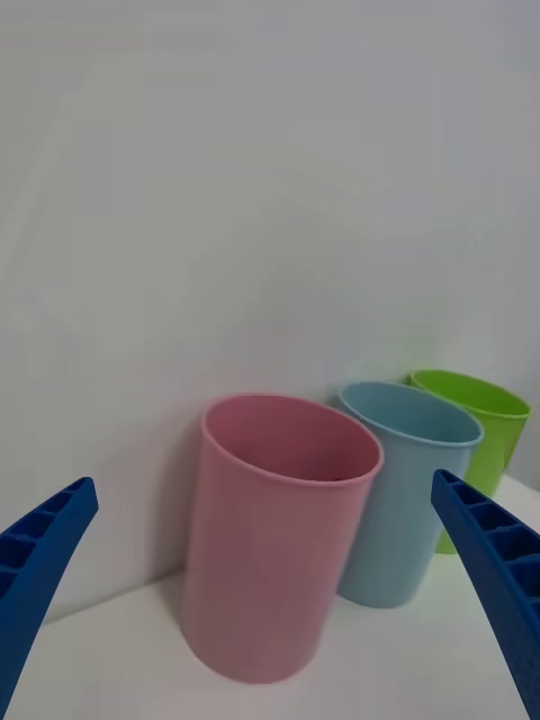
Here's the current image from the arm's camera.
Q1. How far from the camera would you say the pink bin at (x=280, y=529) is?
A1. ~34.4 cm

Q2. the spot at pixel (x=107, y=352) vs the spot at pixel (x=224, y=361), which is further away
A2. The spot at pixel (x=224, y=361)

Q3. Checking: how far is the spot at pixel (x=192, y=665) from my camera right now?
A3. ~40.8 cm

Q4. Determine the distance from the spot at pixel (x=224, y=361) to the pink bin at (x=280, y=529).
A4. ~17.2 cm

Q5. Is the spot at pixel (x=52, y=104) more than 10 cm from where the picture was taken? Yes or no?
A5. Yes

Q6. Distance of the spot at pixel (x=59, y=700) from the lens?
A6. ~36.1 cm

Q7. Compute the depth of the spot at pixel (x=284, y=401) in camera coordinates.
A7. ~47.2 cm

